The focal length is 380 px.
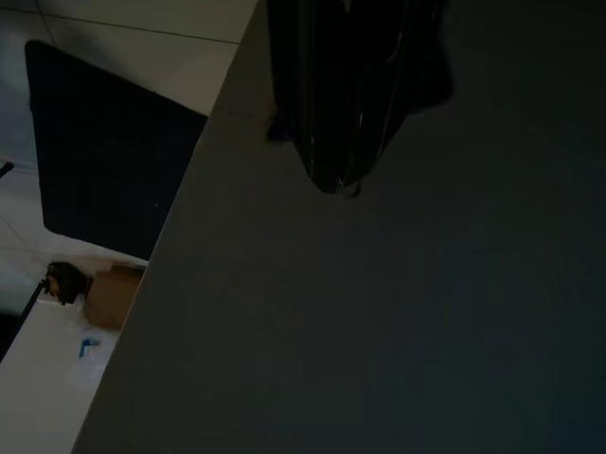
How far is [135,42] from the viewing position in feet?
2.774

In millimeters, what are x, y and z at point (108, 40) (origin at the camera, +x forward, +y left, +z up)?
(850, 431, 426)

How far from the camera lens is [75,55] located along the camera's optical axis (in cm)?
87.6

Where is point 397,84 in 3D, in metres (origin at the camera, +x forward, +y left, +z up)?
(0.071, -0.018, 0.027)

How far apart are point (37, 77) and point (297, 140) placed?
43.52 inches

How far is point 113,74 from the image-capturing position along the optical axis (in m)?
0.896

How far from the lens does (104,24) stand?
0.829 meters

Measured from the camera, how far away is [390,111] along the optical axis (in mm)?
74

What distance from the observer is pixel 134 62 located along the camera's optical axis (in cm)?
87.5

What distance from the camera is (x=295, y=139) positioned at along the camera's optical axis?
0.281 feet

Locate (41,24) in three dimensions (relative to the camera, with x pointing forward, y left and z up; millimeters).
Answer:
(842, 574, 455)

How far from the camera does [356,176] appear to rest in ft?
0.288

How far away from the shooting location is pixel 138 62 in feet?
2.867
